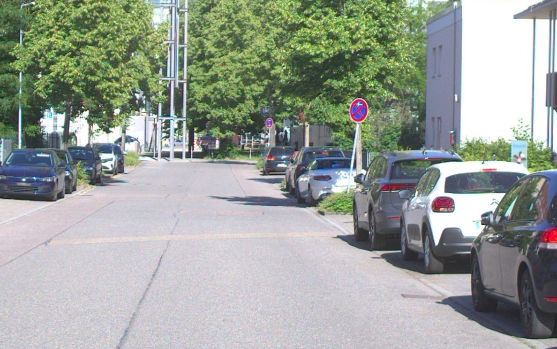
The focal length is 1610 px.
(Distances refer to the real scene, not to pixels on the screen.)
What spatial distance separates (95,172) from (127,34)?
5.64m

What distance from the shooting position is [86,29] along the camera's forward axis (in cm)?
5650

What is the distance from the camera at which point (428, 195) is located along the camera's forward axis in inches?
931

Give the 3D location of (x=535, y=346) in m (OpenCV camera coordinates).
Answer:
(2.20, 1.46, 13.85)

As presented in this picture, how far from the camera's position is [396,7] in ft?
133

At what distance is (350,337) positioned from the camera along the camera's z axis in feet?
46.6

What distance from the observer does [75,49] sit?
55638mm

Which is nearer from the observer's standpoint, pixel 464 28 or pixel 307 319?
pixel 307 319

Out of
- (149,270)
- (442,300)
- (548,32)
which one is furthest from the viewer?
(548,32)

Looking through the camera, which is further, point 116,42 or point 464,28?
point 464,28

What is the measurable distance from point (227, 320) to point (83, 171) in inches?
1469

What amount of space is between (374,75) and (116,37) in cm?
1705

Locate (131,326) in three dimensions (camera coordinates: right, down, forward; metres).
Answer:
(-1.35, 1.37, 14.61)

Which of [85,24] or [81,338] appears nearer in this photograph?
[81,338]

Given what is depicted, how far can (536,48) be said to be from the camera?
75.3m

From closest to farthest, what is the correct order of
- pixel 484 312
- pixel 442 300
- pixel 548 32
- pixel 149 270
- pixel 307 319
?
1. pixel 307 319
2. pixel 484 312
3. pixel 442 300
4. pixel 149 270
5. pixel 548 32

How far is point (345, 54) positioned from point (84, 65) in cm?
1700

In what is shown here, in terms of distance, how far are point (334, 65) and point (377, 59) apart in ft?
4.02

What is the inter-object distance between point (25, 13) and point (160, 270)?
156 feet

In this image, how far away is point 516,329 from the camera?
50.0 feet

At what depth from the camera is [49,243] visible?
26.8 meters

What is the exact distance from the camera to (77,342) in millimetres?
13252

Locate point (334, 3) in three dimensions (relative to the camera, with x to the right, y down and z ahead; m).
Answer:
(1.41, -4.30, 40.78)
